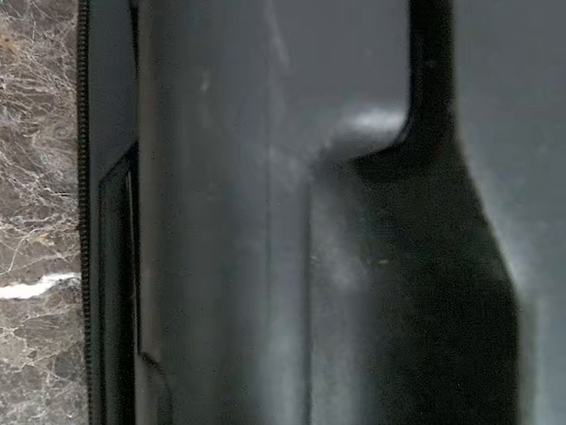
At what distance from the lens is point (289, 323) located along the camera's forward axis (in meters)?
0.068

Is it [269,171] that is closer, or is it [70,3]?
[269,171]

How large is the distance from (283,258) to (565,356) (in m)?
0.058

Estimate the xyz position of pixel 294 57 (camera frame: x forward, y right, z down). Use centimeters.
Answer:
(7.0, 0.1, -2.3)

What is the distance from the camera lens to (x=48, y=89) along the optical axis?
0.224 meters

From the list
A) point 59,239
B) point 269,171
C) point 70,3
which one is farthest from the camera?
point 70,3

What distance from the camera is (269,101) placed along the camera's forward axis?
0.221ft

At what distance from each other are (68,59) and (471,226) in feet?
0.784

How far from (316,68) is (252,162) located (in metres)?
0.019

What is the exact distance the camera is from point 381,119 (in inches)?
3.03

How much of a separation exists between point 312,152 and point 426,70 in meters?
0.026

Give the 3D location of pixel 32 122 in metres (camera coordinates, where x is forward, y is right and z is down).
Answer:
(0.218, -0.145, -0.049)

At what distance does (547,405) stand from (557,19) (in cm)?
6.7

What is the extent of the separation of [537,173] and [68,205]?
0.720 ft

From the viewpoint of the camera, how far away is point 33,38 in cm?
22.4

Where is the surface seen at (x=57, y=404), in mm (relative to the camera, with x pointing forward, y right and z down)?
(205, -128, 102)

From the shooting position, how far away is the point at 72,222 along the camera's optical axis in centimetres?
22.1

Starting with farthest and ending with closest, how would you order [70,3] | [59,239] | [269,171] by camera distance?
[70,3] > [59,239] > [269,171]

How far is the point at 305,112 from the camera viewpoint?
0.230 feet

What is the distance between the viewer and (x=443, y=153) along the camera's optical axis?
0.080 meters

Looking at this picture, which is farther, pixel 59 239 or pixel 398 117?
pixel 59 239

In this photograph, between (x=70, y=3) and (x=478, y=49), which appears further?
(x=70, y=3)

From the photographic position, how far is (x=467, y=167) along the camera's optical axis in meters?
0.078
